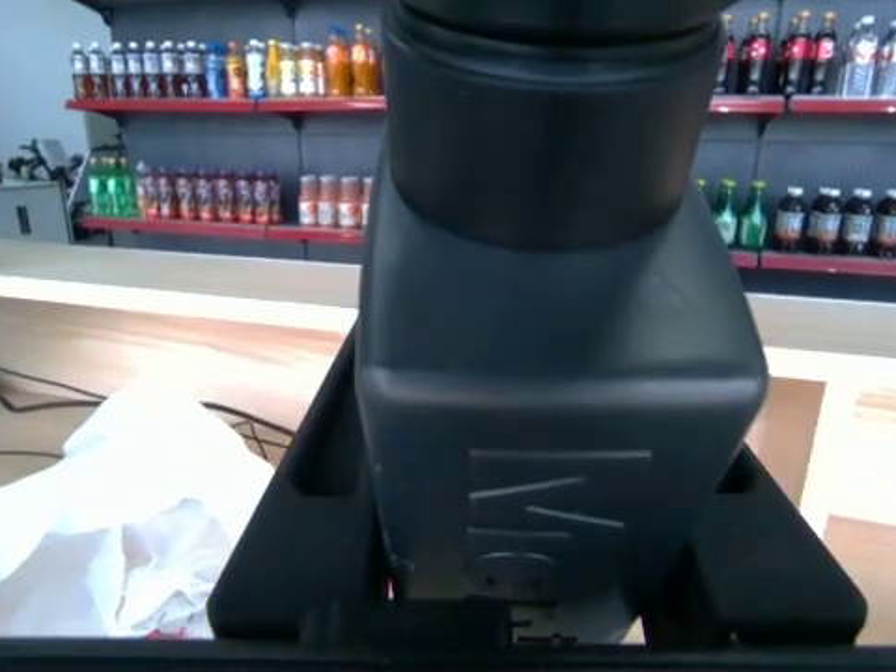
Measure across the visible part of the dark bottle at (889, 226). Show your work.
True span ≈ 17.4 cm
Edges: (886, 257), (894, 188)
Span in pixels = √((894 − 886)² + (257 − 188)²) = 69 px
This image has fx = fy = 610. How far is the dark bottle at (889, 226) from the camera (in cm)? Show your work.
Depth = focal length × true span / span in pixels = 610 × 17.4 / 69 = 153.8 cm
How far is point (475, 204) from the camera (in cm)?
6.1
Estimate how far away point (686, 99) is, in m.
0.056
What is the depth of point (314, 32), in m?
1.934
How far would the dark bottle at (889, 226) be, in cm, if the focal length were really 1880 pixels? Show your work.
Depth = focal length × true span / span in pixels = 1880 × 17.4 / 69 = 474.1 cm
